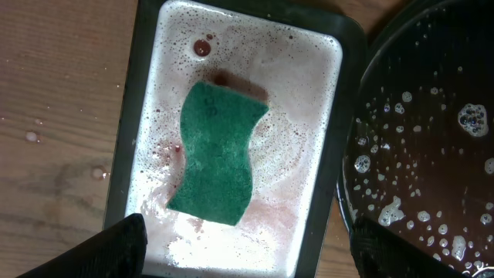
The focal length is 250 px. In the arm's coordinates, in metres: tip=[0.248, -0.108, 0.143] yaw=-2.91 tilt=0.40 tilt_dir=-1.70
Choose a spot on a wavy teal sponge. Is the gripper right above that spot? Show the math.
Wavy teal sponge: pixel (219, 155)
Where the gripper would land: (226, 166)
Gap right in the image ≈ -0.006 m
Gap up in the image ≈ 0.010 m
Image right, in the arm's axes = (cos(yaw), sin(yaw)) = (cos(-2.91), sin(-2.91)) = (-0.973, -0.230)
Image up, in the arm's axes = (-sin(yaw), cos(yaw)) = (0.230, -0.973)
Move = gap right · image right + gap up · image up = -0.006 · (-0.973, -0.230) + 0.010 · (0.230, -0.973) = (0.008, -0.008) m
Target = tip + move = (0.248, -0.108) + (0.008, -0.008) = (0.256, -0.116) m
Length of the move = √(0.008² + (-0.008)²) = 0.011 m
Lined up (within 0.02 m)? 0.011 < 0.02, so yes
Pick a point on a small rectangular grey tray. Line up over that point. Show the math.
Small rectangular grey tray: pixel (123, 139)
Where the gripper would land: (226, 166)
Gap right in the image ≈ -0.091 m
Gap up in the image ≈ 0.022 m
Image right, in the arm's axes = (cos(yaw), sin(yaw)) = (cos(-2.91), sin(-2.91)) = (-0.973, -0.230)
Image up, in the arm's axes = (-sin(yaw), cos(yaw)) = (0.230, -0.973)
Move = gap right · image right + gap up · image up = -0.091 · (-0.973, -0.230) + 0.022 · (0.230, -0.973) = (0.094, 0.000) m
Target = tip + move = (0.248, -0.108) + (0.094, 0.000) = (0.342, -0.108) m
Length of the move = √(0.094² + 0.000²) = 0.094 m
Lined up to begin with (within 0.02 m)? 0.094 ≥ 0.02, so no
